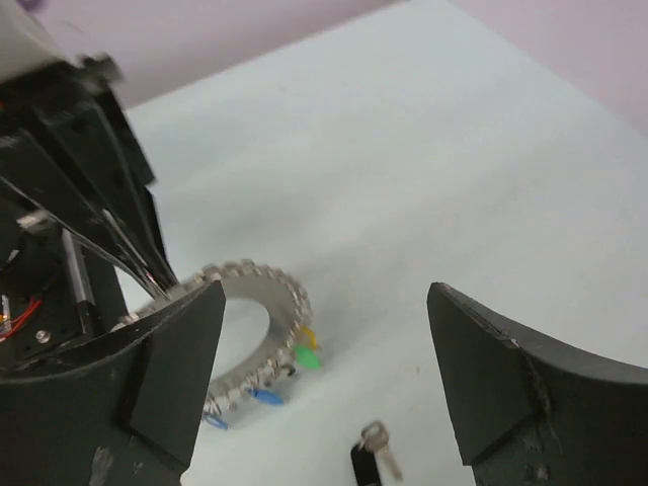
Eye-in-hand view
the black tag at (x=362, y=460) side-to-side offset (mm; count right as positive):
33
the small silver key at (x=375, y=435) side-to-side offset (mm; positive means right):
45
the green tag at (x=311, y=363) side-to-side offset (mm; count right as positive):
-16
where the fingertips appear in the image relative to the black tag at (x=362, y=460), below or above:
above
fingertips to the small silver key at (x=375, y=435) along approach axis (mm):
14
